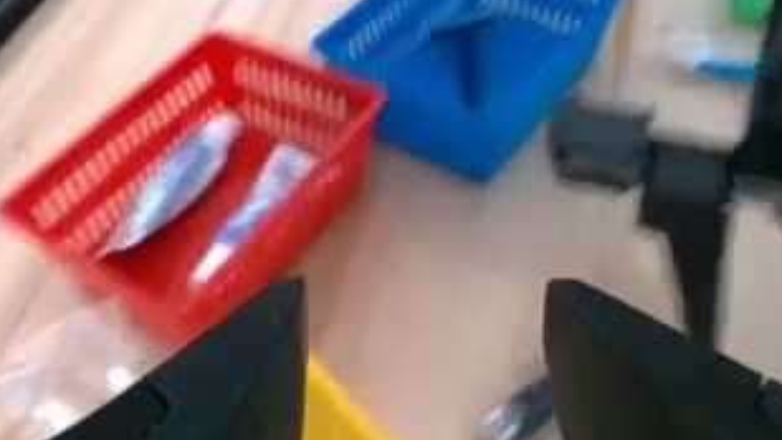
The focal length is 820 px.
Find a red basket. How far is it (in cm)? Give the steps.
Position in the image: (307, 107)
Edges: (84, 283), (339, 75)
Apparent span = √((339 - 84)² + (283 - 75)²) = 329 px
Physical span ≈ 15.3 cm
Depth = focal length × physical span / apparent span = 820 × 15.3 / 329 = 38.1 cm
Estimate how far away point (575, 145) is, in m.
0.269
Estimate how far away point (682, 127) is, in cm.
43.2
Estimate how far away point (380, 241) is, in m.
0.392
